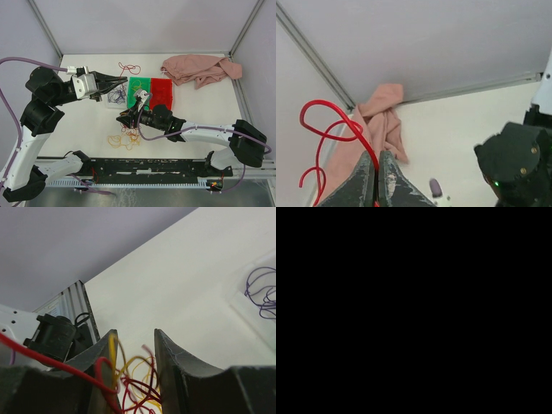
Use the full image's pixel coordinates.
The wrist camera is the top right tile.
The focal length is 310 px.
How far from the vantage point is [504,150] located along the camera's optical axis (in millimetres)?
299

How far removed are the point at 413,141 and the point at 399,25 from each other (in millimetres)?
328

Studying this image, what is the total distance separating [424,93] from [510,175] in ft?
2.523

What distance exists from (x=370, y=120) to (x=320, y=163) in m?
0.219

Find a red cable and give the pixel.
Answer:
(374, 160)

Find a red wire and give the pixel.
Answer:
(356,134)

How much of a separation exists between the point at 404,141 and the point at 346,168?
18.1cm

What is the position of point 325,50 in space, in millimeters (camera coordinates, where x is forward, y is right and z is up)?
(996, -289, 173)

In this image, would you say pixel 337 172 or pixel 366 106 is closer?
pixel 337 172

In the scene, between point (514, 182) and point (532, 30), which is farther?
point (532, 30)

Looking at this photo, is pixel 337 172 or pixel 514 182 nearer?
pixel 514 182

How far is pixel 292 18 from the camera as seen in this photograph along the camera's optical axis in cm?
92.8

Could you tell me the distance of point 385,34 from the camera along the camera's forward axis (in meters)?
0.911

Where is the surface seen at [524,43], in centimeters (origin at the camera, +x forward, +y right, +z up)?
(85.8, 28.7, 15.6)

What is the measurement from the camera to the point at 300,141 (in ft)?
2.985

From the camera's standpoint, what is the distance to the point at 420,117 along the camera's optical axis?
3.036ft

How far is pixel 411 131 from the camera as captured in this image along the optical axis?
0.901 metres

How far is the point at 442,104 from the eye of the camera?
92.3 centimetres

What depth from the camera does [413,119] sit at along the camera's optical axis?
93.3cm
